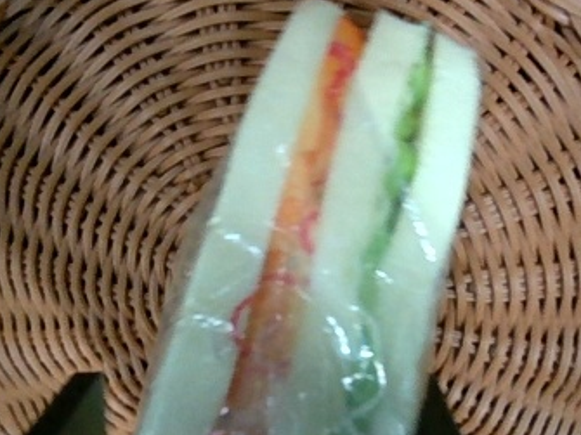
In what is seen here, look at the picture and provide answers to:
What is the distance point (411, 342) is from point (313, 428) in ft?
0.088

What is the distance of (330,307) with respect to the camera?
5.32 inches

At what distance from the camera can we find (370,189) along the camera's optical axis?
0.145 m

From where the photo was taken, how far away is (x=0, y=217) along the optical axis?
8.28 inches

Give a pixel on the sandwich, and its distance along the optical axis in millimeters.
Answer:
(311,331), 133 millimeters

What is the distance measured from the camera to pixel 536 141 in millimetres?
184

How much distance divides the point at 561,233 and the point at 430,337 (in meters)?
0.071

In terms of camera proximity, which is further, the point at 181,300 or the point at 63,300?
the point at 63,300

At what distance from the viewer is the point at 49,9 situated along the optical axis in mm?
191

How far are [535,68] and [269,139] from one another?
0.080 metres

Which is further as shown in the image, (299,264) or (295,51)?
(295,51)

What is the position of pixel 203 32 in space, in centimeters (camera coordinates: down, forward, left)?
(-5.2, 18.7, 2.4)

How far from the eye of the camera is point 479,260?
196mm

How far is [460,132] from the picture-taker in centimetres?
15.3

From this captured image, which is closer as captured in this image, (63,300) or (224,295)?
(224,295)

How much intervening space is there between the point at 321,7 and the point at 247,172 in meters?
0.052

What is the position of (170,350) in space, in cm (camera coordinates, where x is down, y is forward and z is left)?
(2.5, 13.0, 2.3)

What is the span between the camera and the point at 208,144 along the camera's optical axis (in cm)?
19.7
